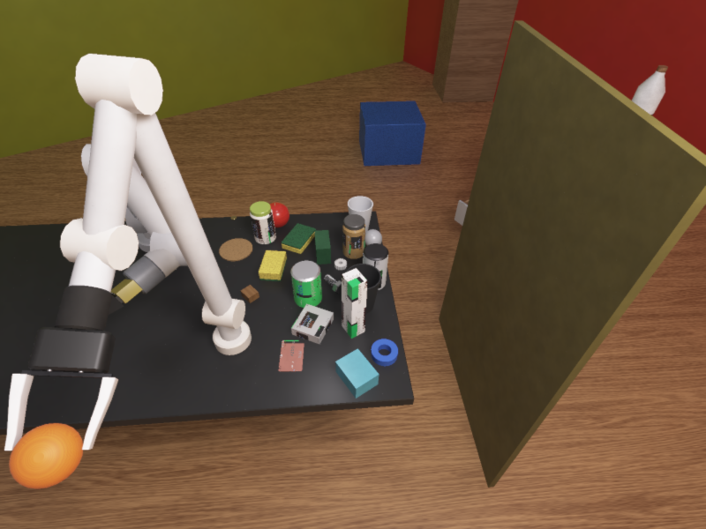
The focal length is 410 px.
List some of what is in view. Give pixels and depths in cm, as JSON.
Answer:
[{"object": "coaster", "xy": [236, 249], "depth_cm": 123.6}, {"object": "block", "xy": [322, 247], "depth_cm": 116.6}, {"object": "box", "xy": [353, 302], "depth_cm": 92.4}]

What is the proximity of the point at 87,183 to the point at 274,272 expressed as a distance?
2.002ft

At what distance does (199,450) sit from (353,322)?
872 mm

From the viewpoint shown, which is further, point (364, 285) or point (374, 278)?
point (374, 278)

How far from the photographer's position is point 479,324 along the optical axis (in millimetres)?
1365

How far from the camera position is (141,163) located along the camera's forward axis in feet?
1.934

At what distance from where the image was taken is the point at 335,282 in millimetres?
1117

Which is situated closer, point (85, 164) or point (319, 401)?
point (319, 401)

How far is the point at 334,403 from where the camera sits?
2.936 ft

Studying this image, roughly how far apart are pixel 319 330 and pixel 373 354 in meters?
0.146

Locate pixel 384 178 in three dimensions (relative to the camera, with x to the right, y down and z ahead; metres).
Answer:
(0.204, -0.560, 2.683)

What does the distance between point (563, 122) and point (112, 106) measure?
0.807 metres

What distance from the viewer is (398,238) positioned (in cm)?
225.8

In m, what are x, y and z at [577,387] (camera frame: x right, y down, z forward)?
(0.887, 0.486, 1.627)

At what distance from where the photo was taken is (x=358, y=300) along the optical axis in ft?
3.047

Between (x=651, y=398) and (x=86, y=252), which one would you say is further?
(x=651, y=398)

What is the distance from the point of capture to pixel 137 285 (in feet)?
2.914

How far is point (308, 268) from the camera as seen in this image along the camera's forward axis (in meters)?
1.034
